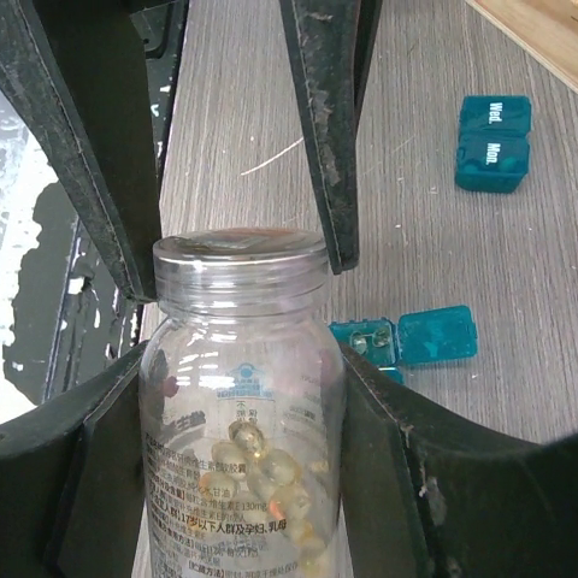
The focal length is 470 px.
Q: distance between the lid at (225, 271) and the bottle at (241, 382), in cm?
2.2 centimetres
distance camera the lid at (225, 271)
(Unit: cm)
9.0 centimetres
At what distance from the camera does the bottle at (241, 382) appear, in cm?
9.4 centimetres
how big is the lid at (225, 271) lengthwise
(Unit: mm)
36 millimetres
